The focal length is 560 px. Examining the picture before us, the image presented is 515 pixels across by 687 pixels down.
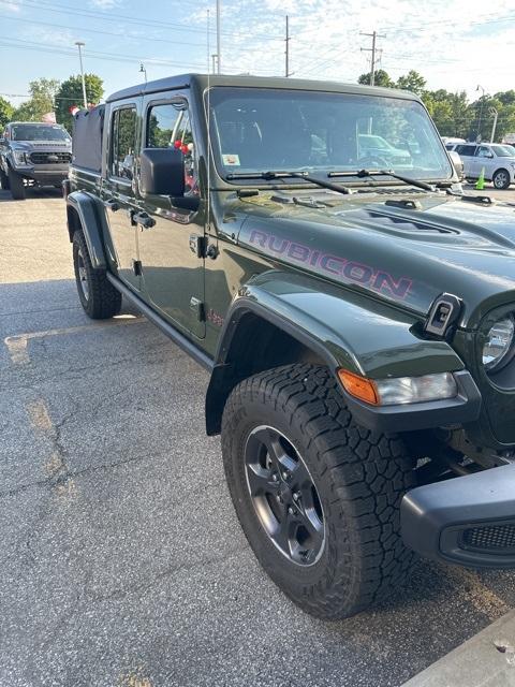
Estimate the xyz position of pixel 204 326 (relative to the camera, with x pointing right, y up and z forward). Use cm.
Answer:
(-29, 9, 304)

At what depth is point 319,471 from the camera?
1.76 metres

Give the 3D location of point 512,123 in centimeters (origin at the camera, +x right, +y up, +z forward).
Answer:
(3499, 3013, 7744)

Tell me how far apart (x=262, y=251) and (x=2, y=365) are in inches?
114

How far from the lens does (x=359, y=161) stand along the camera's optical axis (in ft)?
10.2

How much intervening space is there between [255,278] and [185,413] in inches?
63.7

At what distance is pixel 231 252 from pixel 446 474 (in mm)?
1365

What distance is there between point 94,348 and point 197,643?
319 centimetres

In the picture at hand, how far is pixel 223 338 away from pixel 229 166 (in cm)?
96

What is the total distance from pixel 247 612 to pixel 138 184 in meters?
2.67

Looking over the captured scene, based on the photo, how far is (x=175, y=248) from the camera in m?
3.23

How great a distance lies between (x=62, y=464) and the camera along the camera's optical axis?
3080 millimetres

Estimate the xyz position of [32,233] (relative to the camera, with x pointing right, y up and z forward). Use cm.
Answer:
(-406, 199, 1019)

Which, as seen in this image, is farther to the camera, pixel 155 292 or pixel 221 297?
pixel 155 292

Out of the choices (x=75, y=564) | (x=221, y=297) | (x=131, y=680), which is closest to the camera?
(x=131, y=680)

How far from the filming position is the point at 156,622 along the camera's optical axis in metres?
2.05

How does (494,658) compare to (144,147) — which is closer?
(494,658)

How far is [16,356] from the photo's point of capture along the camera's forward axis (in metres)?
4.58

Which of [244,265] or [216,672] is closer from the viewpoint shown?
[216,672]

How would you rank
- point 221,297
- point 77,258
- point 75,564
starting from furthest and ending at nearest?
point 77,258
point 221,297
point 75,564

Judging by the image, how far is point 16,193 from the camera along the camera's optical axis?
49.8 ft

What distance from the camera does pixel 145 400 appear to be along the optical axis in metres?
3.81

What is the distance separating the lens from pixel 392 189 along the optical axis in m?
3.00
